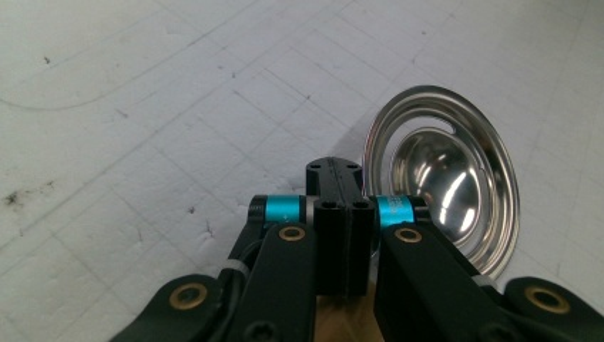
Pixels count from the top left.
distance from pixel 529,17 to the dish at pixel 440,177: 173 millimetres
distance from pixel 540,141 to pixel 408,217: 119 millimetres
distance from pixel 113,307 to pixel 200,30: 117 millimetres
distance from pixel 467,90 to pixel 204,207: 139 millimetres
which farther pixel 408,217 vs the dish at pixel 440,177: The dish at pixel 440,177
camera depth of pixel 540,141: 149 millimetres
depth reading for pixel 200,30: 142 millimetres
